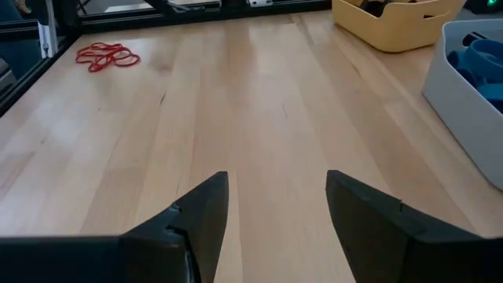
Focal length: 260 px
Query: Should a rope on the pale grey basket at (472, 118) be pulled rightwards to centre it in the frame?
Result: no
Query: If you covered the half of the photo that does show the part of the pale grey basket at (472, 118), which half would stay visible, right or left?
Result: left
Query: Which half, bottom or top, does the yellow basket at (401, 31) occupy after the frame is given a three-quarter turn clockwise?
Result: top
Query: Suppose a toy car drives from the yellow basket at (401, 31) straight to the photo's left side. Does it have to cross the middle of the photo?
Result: yes
